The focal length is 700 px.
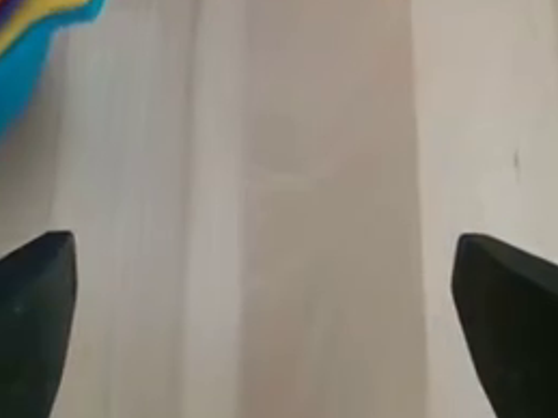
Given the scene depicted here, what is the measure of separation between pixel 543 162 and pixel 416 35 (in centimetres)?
5.0

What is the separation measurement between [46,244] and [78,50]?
3.30 inches

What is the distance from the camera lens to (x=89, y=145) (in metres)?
0.16

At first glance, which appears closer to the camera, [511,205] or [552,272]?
[552,272]

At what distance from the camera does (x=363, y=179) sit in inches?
7.19

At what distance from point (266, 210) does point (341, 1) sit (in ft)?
0.21

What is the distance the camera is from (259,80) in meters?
0.18

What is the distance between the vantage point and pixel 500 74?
0.20m

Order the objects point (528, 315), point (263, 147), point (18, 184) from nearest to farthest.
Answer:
1. point (528, 315)
2. point (18, 184)
3. point (263, 147)

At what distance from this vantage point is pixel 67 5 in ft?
0.36

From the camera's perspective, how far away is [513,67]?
0.21 metres

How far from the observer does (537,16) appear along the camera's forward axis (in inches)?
8.40

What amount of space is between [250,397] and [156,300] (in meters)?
0.03

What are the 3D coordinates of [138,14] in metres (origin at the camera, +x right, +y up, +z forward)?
(-0.036, 0.050, 0.174)

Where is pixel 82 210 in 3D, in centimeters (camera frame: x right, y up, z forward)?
(-4.6, 0.0, 15.9)

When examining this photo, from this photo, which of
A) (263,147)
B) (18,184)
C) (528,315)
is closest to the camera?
(528,315)

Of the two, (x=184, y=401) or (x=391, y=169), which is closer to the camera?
(x=184, y=401)

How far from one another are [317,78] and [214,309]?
67 millimetres

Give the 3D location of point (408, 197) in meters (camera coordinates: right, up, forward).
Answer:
(0.033, 0.003, 0.185)

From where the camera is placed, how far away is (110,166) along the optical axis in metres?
0.16

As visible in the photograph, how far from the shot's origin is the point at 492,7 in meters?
0.21

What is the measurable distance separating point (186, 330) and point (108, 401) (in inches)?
0.90

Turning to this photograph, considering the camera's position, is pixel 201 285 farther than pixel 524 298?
Yes
